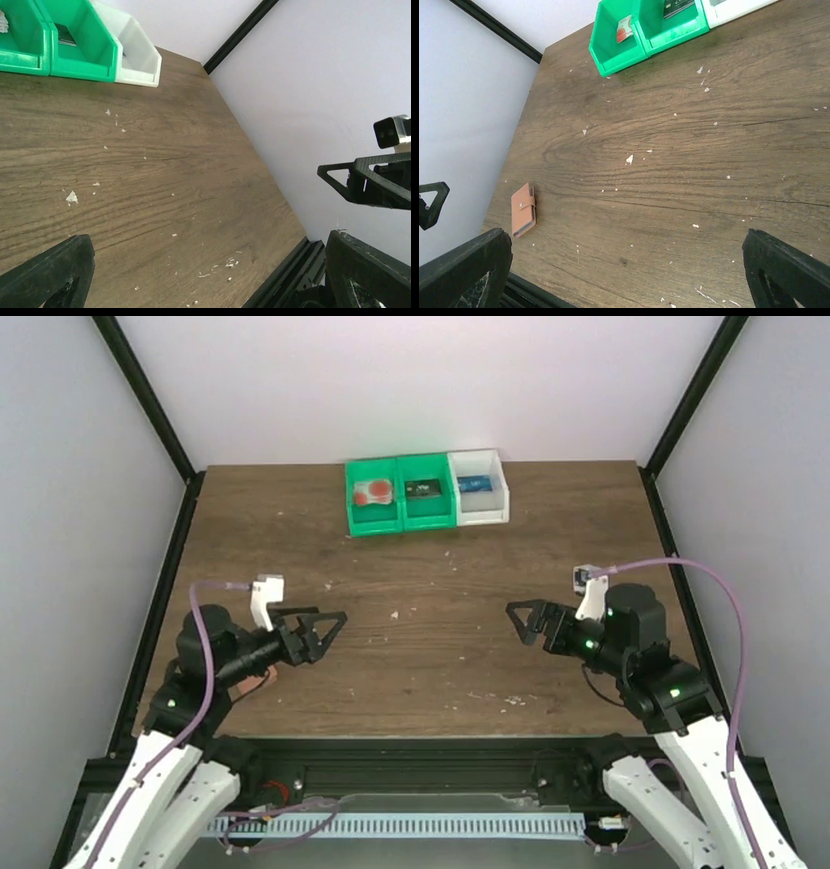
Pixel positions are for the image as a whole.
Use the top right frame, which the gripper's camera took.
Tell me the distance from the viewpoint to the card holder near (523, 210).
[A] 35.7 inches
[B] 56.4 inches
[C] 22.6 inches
C
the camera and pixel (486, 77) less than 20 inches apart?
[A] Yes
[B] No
B
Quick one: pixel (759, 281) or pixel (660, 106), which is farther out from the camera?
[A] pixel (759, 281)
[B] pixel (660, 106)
B
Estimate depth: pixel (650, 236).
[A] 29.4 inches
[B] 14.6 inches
B
